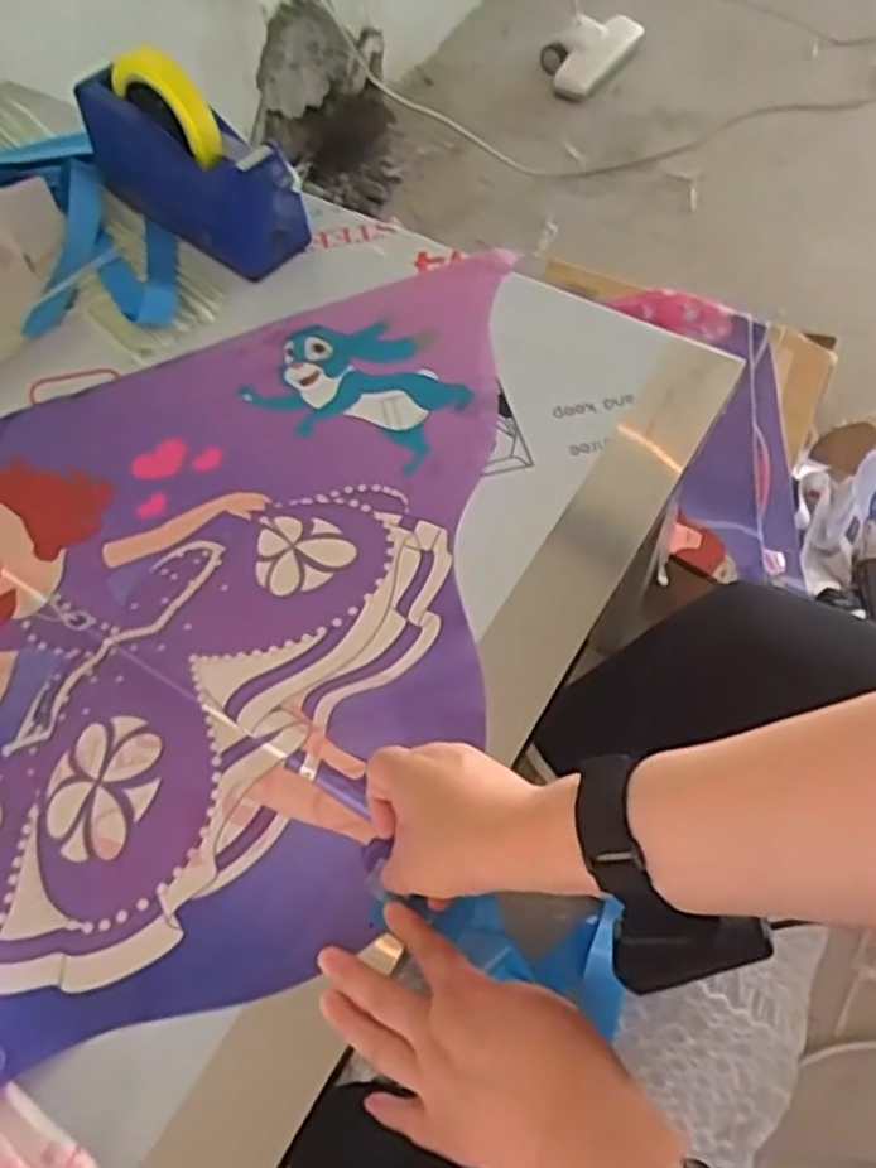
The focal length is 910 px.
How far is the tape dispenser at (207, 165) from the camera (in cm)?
74.9
